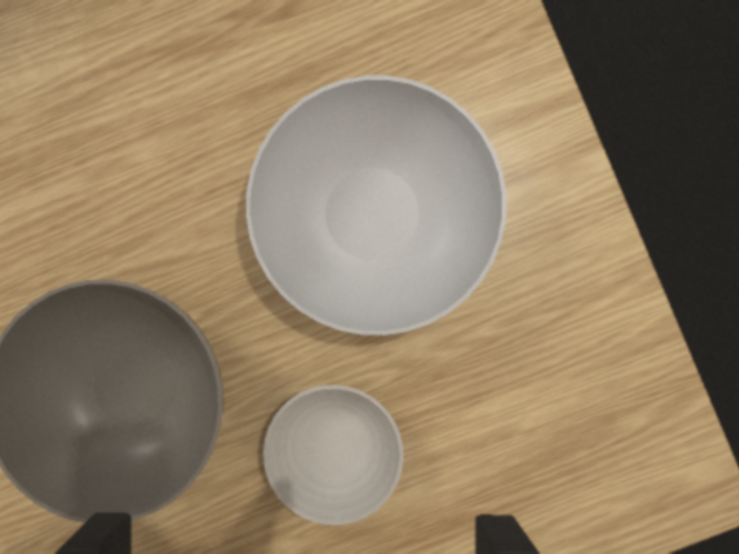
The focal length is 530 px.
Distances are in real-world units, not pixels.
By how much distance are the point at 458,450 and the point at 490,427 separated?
0.03 m

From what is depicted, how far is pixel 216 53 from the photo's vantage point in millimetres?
426

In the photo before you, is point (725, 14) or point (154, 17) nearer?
point (154, 17)

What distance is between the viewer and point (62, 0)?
0.42 metres

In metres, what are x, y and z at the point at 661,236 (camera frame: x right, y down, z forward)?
(0.684, -0.096, 1.307)

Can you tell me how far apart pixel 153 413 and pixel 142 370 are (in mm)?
36

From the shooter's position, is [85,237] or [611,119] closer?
[85,237]

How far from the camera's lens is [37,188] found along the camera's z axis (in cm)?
42.0

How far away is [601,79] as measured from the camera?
1302mm

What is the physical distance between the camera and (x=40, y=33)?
420mm

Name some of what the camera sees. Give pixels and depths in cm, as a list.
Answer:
- bowl (376, 205): 42.7 cm

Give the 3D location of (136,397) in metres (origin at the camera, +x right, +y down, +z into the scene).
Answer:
(-0.190, 0.098, 0.419)

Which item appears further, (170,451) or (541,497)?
(541,497)

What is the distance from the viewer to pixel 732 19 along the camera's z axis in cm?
131.5

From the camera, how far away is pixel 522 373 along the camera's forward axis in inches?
17.16

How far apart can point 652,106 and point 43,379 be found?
4.523 ft

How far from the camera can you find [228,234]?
0.43 meters

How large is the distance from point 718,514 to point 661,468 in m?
0.06
